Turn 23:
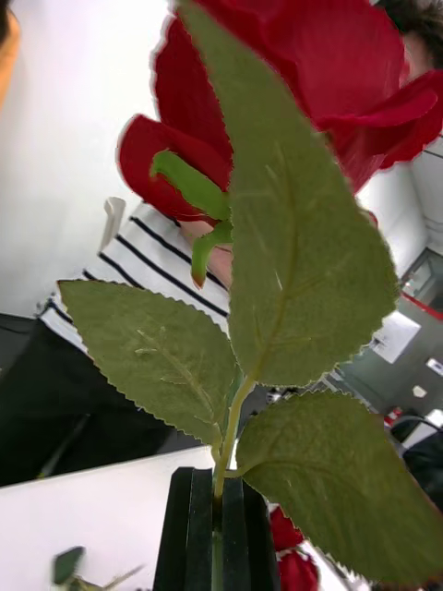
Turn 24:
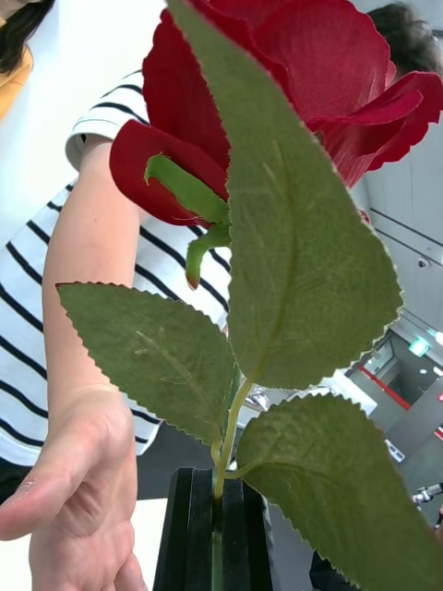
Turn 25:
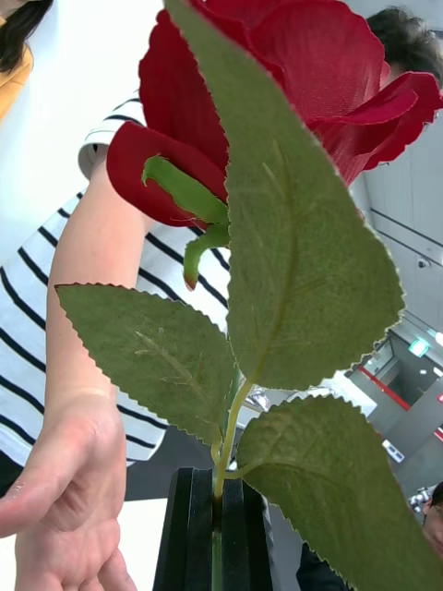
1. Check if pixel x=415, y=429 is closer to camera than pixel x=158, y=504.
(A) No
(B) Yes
(A) No
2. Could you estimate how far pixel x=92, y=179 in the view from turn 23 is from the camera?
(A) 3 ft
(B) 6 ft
(B) 6 ft
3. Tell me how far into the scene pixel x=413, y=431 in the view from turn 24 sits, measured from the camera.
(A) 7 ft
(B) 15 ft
(B) 15 ft
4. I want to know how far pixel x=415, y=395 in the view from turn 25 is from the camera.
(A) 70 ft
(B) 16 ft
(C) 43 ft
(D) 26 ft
(B) 16 ft
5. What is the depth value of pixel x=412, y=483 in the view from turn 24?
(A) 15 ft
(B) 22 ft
(A) 15 ft
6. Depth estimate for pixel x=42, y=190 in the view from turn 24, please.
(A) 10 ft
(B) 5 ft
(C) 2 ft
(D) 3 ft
(B) 5 ft
